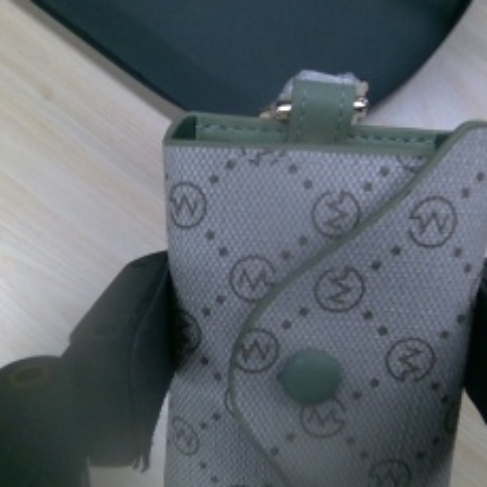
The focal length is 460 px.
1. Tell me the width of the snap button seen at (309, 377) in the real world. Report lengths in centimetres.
1.0 cm
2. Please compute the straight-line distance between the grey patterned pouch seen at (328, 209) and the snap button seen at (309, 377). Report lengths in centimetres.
2.9 cm
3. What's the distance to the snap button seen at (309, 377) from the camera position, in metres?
0.080 m
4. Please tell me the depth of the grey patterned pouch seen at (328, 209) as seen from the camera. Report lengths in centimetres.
7.6 cm
